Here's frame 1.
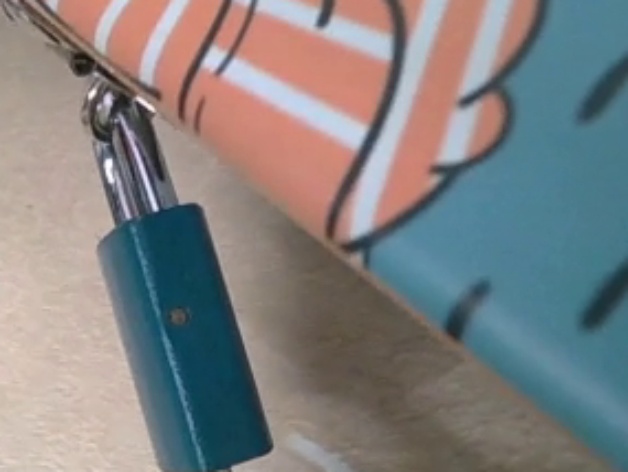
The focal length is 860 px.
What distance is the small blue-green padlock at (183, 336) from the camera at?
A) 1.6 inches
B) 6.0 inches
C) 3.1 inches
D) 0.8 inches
C
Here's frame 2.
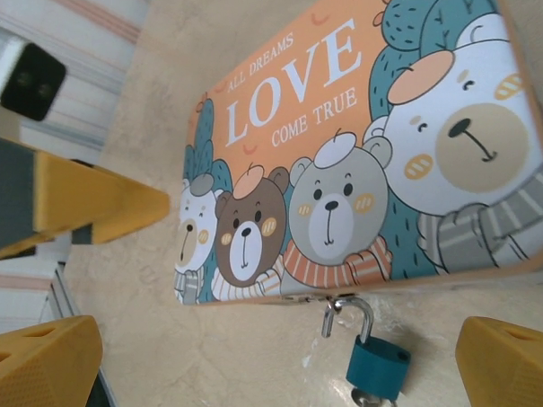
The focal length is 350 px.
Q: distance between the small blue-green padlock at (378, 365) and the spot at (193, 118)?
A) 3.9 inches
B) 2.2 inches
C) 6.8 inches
C
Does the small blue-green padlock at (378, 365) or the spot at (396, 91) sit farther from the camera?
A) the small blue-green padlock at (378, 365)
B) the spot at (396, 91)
A
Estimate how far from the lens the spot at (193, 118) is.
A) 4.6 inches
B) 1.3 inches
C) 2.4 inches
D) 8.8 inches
D
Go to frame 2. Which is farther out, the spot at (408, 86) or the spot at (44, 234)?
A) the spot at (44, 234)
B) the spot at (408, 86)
A
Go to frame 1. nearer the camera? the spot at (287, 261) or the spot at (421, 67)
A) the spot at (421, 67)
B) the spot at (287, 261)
A
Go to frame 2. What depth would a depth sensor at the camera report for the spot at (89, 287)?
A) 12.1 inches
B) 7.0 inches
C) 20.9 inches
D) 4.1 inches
C
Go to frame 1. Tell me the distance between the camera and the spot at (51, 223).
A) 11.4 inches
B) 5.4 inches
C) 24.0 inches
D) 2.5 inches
B
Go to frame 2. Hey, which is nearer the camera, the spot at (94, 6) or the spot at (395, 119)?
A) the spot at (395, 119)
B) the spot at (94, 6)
A
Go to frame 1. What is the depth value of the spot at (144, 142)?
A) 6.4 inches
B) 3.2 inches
B
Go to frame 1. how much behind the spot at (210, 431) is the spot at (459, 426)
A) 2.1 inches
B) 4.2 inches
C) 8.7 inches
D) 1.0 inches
D
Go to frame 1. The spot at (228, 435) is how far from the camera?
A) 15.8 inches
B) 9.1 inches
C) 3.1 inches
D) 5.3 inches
C
